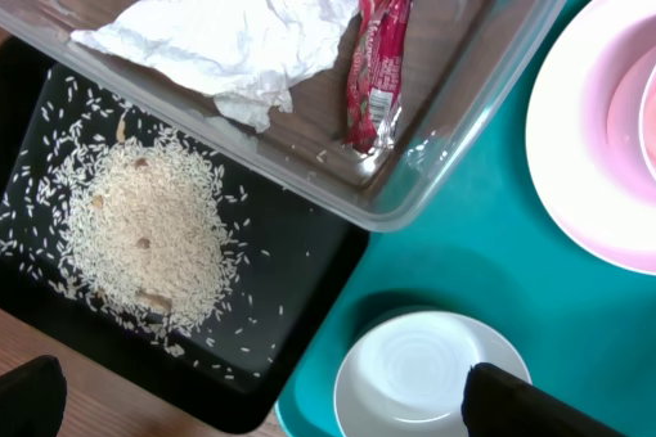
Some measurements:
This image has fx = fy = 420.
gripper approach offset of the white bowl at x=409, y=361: 160 mm
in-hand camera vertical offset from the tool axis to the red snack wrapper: Up: 45 mm
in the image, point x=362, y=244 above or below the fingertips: Above
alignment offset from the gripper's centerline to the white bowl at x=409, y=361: Right: 103 mm; down: 149 mm
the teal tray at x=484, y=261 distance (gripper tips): 247 mm
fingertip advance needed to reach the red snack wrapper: 184 mm
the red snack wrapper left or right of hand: Right
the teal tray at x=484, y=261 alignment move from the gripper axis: Right: 150 mm; down: 76 mm
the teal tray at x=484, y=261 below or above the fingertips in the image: Above
